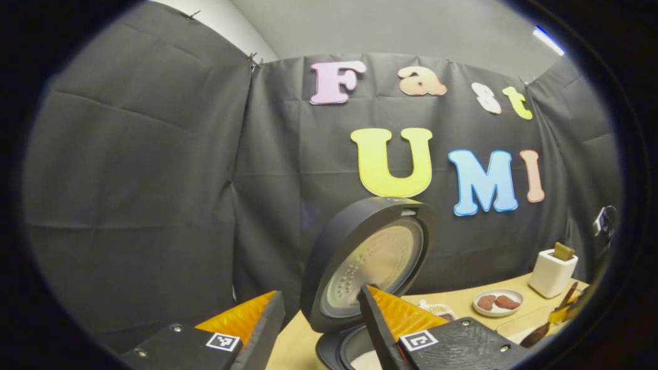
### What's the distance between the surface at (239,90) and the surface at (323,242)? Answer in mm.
1129

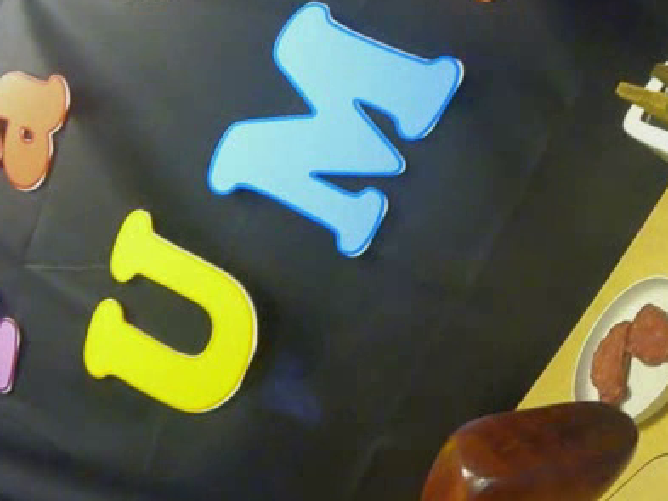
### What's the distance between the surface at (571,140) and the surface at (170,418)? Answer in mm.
907

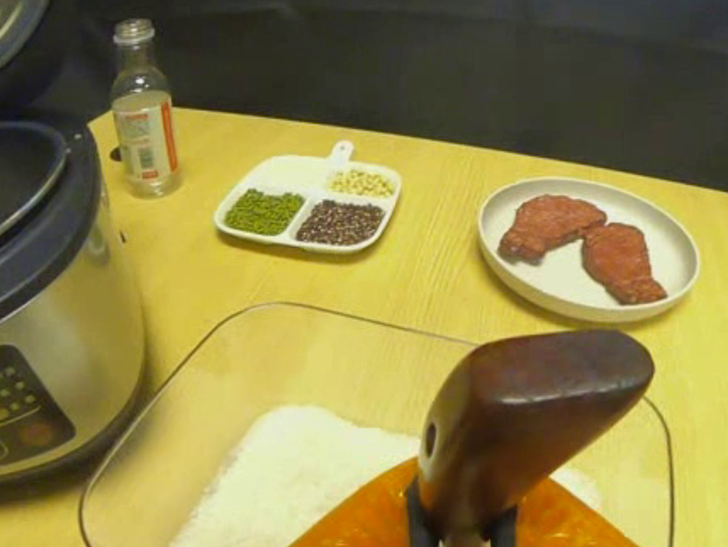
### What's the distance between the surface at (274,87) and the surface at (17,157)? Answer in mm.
507

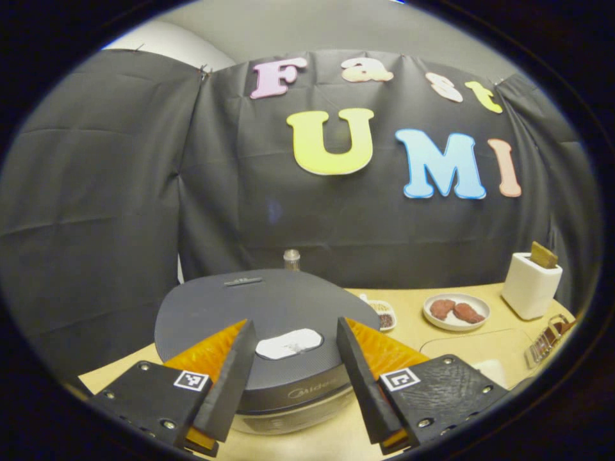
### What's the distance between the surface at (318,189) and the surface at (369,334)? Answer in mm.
664

